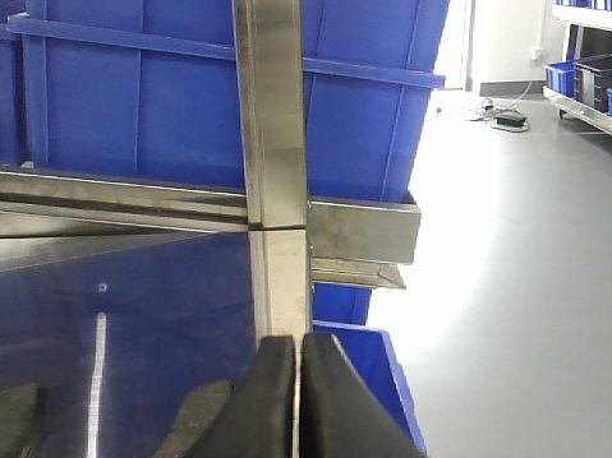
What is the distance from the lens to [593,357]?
1.95 m

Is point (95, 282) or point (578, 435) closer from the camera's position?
point (95, 282)

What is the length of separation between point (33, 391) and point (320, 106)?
43.8 cm

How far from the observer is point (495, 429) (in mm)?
1674

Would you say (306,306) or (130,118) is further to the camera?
(130,118)

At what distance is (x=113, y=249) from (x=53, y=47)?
236 millimetres

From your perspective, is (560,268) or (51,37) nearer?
(51,37)

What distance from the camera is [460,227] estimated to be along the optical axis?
2907mm

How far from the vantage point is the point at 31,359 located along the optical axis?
0.44m

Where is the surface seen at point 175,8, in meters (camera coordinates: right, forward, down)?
(-0.137, 0.660, -0.233)

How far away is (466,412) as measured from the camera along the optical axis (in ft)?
5.70

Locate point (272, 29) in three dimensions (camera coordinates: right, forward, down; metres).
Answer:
(-0.031, 0.580, -0.184)

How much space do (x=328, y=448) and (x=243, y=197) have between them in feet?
2.02

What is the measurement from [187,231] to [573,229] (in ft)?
8.31

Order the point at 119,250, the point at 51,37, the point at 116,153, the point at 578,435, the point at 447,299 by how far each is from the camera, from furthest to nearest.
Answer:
the point at 447,299
the point at 578,435
the point at 116,153
the point at 51,37
the point at 119,250

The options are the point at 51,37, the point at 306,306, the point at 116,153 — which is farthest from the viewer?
the point at 116,153

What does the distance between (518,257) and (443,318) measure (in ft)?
1.99

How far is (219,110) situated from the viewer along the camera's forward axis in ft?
2.30

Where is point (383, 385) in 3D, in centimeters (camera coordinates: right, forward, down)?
(14.4, 117.4, 29.2)

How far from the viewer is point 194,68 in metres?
0.68

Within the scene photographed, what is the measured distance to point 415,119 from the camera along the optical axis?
717 millimetres

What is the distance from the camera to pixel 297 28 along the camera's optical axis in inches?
22.78

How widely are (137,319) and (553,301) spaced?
2.06 meters
